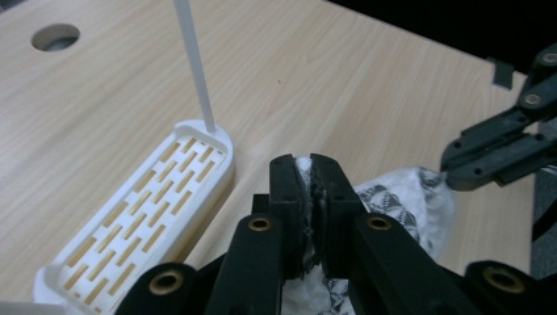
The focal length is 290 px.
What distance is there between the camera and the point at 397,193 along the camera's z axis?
112 mm

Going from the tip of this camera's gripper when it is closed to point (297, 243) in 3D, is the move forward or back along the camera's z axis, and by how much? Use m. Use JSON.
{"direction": "back", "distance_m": 0.041}

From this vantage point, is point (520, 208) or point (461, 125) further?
point (461, 125)

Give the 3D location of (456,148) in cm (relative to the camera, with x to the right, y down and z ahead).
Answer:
(8.6, -0.4, 13.6)

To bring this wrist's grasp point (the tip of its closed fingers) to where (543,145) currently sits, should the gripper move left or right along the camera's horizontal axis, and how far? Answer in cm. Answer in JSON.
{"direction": "right", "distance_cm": 10.4}

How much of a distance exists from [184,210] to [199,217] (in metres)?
0.013

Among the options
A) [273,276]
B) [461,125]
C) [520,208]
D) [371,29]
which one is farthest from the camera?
[371,29]

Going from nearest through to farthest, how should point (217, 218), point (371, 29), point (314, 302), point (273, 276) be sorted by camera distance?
point (273, 276)
point (314, 302)
point (217, 218)
point (371, 29)

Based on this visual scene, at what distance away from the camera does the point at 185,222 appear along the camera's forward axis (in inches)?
7.98

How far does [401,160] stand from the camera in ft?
0.882

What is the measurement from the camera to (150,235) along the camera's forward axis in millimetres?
200

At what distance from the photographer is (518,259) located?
0.749 feet

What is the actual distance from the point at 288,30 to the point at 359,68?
0.334 feet

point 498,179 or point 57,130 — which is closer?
point 498,179

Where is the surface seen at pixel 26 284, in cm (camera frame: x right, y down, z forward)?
(-17.1, 8.6, 19.2)

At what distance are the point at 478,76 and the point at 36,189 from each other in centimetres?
46.3

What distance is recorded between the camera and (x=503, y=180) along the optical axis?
12.7 centimetres

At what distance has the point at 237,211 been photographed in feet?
0.755

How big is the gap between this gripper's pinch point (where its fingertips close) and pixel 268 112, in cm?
18.2

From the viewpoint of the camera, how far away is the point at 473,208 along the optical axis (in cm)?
24.9

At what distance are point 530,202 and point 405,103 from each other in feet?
0.474

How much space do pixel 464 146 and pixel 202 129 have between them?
7.21 inches

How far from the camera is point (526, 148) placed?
123mm

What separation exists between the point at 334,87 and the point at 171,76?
0.174m

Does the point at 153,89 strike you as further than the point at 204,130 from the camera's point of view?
Yes

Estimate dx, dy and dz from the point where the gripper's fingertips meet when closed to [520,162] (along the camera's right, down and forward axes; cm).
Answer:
(9.7, -0.6, 1.0)

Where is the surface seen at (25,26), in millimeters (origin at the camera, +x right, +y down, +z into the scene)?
(-289, -149, 324)
